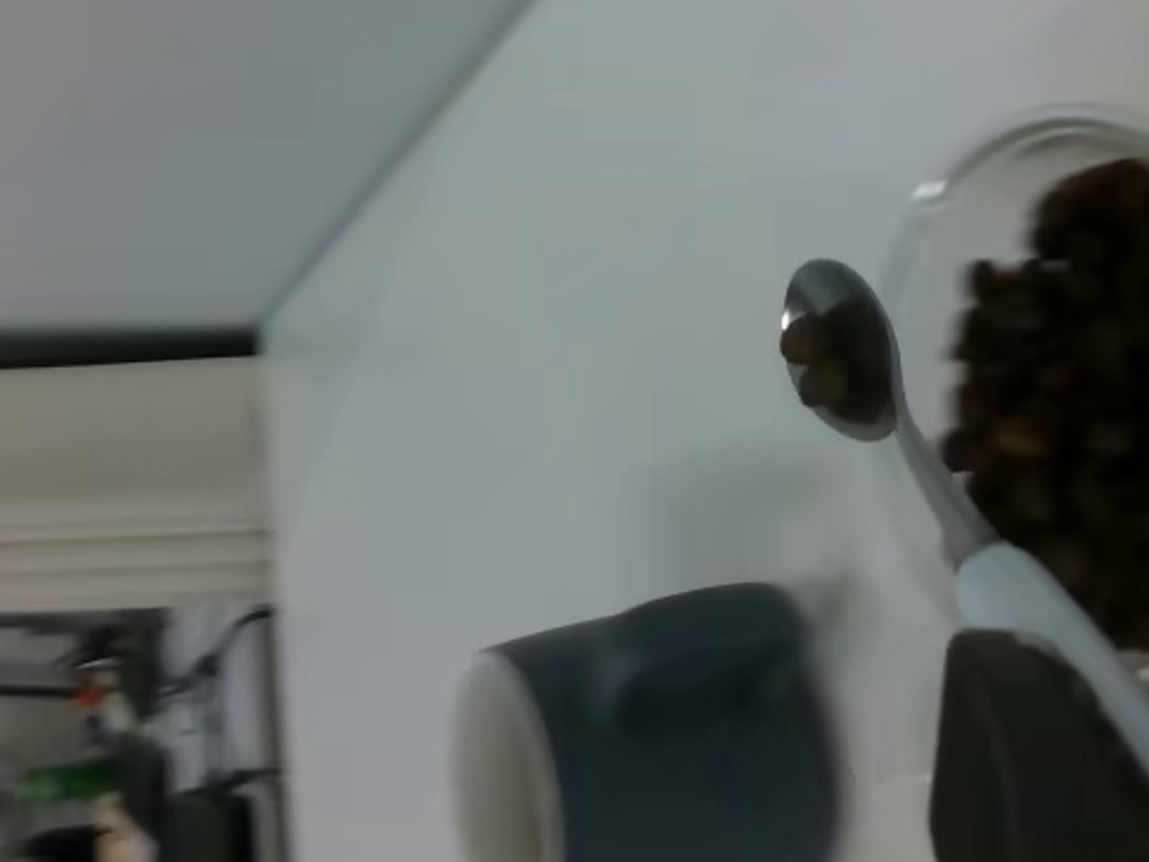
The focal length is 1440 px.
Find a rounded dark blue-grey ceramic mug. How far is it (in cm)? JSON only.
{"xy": [647, 754], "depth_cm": 37.0}
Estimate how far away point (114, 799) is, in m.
2.16
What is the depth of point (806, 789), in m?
0.39
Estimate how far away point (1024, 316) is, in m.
0.24
